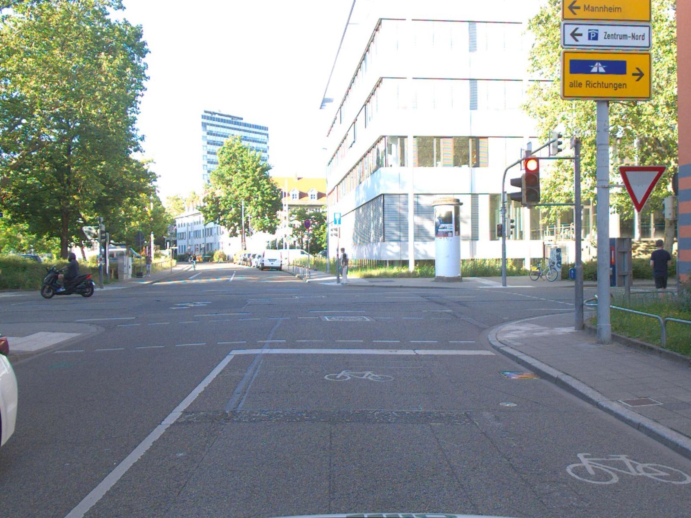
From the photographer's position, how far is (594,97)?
11.1 m

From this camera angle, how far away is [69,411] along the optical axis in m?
7.42

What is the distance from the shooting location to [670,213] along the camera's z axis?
18620 millimetres

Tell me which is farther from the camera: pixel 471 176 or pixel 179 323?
pixel 471 176

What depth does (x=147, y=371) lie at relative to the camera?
9.76 metres

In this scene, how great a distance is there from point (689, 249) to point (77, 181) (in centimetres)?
3471

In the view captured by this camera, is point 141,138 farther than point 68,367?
Yes

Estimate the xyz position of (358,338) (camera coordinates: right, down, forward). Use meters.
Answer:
(0.23, 1.40, 12.88)

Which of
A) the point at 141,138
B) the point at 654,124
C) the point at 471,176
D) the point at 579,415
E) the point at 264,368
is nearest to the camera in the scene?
the point at 579,415

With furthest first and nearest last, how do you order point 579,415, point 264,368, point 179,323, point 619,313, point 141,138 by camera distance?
point 141,138
point 179,323
point 619,313
point 264,368
point 579,415

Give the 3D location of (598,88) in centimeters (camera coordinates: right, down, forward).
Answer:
(405, -260, 1101)

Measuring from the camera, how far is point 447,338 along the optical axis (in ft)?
43.2

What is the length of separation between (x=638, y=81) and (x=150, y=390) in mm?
8622

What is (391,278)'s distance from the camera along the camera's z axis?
3910cm

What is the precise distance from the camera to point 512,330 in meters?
14.2

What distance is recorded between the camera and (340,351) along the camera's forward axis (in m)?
11.3

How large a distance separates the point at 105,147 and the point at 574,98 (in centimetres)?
3331

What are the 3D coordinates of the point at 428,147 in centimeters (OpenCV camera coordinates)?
(623, -795, 5220)

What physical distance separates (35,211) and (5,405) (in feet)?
151

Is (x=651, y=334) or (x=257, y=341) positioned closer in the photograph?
(x=651, y=334)

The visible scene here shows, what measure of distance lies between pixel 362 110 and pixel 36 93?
1208 inches

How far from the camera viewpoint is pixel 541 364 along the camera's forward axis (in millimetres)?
9728

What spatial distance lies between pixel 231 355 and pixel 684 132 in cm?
1251
